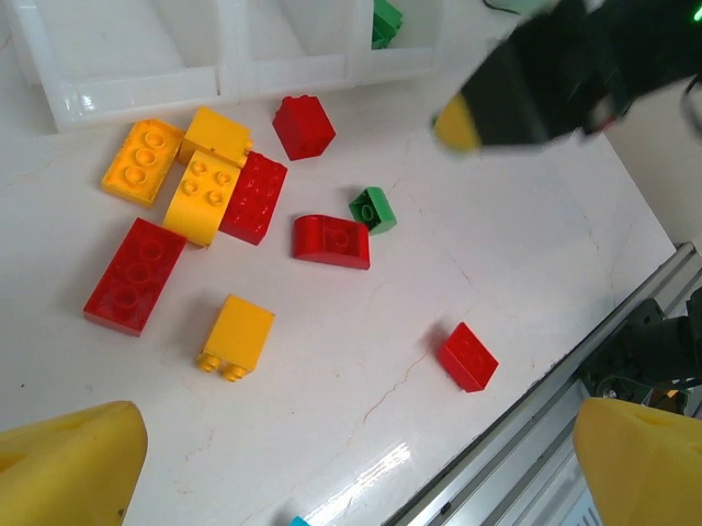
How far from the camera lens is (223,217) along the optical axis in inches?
11.36

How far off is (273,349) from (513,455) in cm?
23.0

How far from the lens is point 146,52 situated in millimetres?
328

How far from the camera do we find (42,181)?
26.1 cm

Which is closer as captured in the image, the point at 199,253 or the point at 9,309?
the point at 9,309

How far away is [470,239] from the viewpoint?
428 millimetres

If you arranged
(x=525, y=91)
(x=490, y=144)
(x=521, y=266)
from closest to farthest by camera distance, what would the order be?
(x=525, y=91)
(x=490, y=144)
(x=521, y=266)

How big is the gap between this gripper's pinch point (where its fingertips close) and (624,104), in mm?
193

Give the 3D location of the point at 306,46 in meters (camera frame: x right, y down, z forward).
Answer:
(-0.042, -0.204, 0.405)

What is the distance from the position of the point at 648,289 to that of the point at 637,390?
0.602 ft

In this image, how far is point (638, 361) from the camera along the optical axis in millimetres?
449

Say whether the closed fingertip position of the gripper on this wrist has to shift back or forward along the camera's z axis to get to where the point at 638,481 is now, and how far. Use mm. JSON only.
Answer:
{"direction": "back", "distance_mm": 19}

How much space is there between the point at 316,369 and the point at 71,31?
29.8 centimetres

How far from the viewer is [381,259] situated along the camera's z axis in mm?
365

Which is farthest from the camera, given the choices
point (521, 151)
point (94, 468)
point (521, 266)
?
point (521, 151)

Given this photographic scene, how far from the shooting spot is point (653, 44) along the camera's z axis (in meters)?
0.195

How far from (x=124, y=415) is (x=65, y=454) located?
17 millimetres

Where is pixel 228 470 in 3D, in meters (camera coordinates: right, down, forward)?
(-0.073, 0.124, 0.255)

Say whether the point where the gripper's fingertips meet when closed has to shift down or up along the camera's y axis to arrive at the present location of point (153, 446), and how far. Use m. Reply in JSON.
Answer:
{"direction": "down", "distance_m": 0.069}

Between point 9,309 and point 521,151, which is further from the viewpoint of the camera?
point 521,151

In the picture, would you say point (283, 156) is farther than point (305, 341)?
Yes

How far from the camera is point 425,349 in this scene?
0.355 metres

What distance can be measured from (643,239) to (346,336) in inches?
20.20

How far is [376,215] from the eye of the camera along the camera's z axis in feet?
1.170

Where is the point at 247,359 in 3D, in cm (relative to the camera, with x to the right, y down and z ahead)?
(-6.1, 5.7, 25.1)

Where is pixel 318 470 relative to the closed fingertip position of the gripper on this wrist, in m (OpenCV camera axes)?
(-0.023, 0.101, 0.187)

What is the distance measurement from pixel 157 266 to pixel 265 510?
6.28 inches
